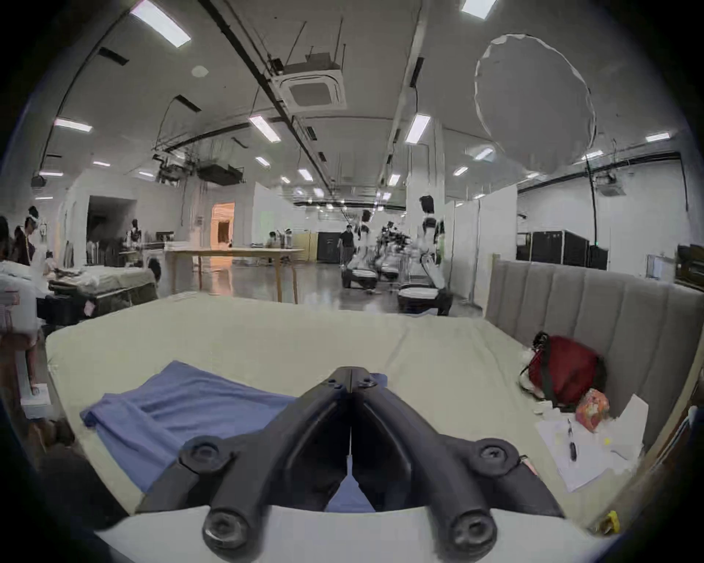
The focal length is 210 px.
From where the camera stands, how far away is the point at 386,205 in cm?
819.9

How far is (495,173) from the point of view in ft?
21.69

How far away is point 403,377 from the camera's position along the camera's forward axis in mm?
521

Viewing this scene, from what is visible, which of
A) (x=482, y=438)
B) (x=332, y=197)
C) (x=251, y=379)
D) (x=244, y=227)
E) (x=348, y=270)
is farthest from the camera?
(x=332, y=197)

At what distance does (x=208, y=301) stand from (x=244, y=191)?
701.8 cm

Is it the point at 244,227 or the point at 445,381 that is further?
the point at 244,227

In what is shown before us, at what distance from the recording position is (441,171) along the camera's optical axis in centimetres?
527.1

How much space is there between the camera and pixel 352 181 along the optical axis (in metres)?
8.43

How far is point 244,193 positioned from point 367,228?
212.04 inches

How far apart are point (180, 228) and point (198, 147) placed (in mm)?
3091

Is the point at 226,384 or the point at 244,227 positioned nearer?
the point at 226,384

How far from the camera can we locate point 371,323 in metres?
0.94

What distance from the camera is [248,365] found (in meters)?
0.51

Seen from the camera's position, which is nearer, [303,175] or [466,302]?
[466,302]

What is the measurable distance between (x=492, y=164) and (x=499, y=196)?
648.4cm

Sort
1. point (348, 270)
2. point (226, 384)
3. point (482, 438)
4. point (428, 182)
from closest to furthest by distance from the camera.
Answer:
point (482, 438)
point (226, 384)
point (348, 270)
point (428, 182)

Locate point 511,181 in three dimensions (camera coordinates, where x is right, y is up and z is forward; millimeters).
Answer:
(6792, 4284, 6487)

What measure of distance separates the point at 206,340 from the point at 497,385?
0.94m

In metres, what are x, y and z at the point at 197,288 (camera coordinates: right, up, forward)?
(-2.394, -0.097, 2.641)

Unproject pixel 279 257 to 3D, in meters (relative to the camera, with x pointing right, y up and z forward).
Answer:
(-0.709, 0.242, 1.936)

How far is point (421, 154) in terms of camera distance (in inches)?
209.77

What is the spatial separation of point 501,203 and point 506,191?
19.4cm

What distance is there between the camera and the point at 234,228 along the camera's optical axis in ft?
21.96
